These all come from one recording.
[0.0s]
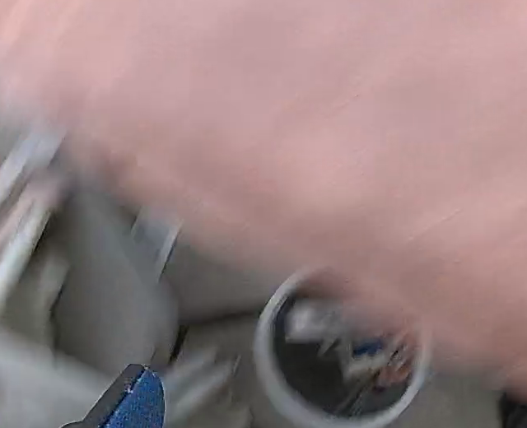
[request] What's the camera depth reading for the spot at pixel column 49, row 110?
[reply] Its depth is about 32.1 cm.
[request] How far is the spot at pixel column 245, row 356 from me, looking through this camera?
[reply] Around 102.2 cm.
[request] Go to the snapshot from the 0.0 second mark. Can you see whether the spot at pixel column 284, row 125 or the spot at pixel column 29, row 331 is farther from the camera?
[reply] The spot at pixel column 29, row 331 is further.
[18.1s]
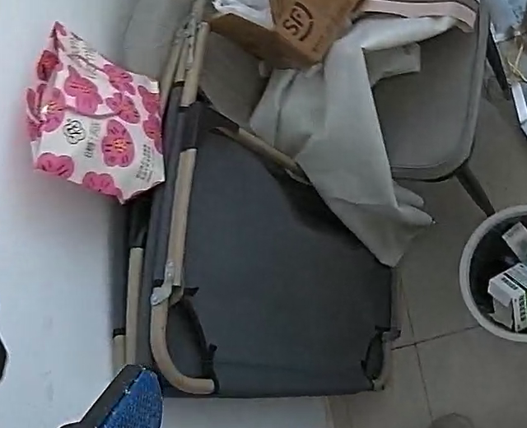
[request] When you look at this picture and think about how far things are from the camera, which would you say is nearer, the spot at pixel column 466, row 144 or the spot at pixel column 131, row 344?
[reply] Pretty sure it's the spot at pixel column 131, row 344.
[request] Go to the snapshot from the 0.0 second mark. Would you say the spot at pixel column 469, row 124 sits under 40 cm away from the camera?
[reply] Yes.
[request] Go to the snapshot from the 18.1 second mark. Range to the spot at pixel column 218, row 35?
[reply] Maybe 84.3 cm.
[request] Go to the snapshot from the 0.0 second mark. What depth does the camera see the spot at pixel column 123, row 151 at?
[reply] 28.3 cm.
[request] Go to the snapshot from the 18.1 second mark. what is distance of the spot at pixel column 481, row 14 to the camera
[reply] It's 77.6 cm away.
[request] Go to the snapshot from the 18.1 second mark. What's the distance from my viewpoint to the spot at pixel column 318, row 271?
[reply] 93.0 cm, roughly.
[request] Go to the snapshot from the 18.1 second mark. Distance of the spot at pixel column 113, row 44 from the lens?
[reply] Somewhere near 87.6 cm.
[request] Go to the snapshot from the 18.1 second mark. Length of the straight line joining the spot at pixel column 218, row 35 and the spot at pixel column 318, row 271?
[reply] The distance is about 46.3 cm.
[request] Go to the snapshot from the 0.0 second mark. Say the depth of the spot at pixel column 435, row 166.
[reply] About 20.2 cm from the camera.
